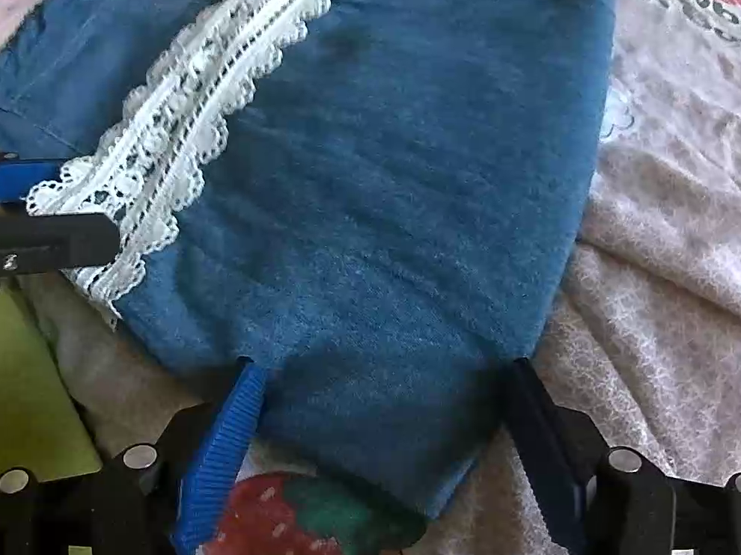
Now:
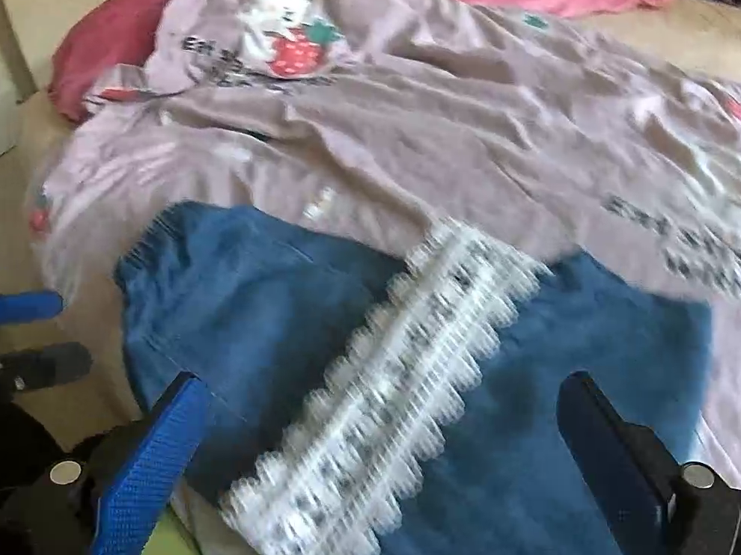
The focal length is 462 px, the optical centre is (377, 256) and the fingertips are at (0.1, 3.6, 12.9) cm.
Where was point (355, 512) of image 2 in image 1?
[155, 196]
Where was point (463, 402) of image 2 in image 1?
[282, 54]
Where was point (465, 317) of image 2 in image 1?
out of view
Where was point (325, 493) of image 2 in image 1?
[129, 185]
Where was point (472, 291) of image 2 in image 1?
out of view
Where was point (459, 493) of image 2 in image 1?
[272, 142]
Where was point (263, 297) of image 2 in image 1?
[109, 41]
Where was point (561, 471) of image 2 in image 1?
[403, 102]
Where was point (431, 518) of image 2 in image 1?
[239, 181]
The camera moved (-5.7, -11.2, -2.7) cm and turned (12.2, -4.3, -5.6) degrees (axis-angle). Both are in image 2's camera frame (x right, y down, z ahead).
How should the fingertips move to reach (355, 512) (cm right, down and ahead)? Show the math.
Same point in image 1: (155, 196)
Lens distortion: too large to triangulate
Depth ≈ 18.4 cm
Right of the camera ≈ -1.0 cm
Down from the camera ≈ 11.5 cm
Offset = (right, down, depth) - fingertips = (-1.0, 11.5, 18.4) - (0.1, 3.6, 12.9) = (-1.1, 7.9, 5.5) cm
Would the fingertips close on that exact spot? no
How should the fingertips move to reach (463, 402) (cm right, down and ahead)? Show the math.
Same point in image 1: (282, 54)
Lens distortion: too large to triangulate
Depth ≈ 20.5 cm
Right of the camera ≈ 4.0 cm
Down from the camera ≈ 6.8 cm
Offset = (right, down, depth) - fingertips = (4.0, 6.8, 20.5) - (0.1, 3.6, 12.9) = (3.9, 3.2, 7.6) cm
Would the fingertips close on that exact spot? no
